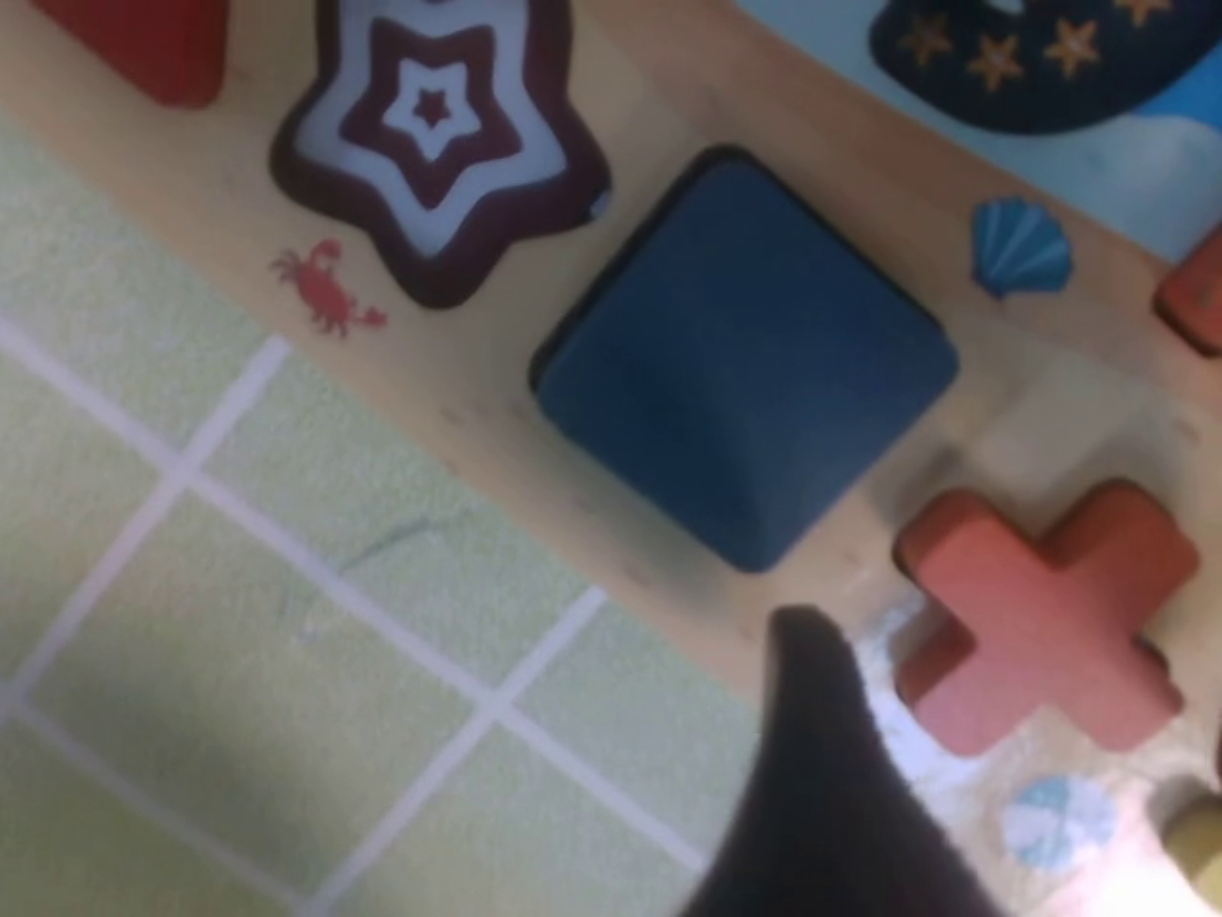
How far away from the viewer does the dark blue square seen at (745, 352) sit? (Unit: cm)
13.1

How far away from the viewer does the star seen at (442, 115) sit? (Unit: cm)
13.2

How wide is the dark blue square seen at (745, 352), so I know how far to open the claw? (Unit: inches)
1.5

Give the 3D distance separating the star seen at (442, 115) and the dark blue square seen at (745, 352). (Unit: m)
0.044

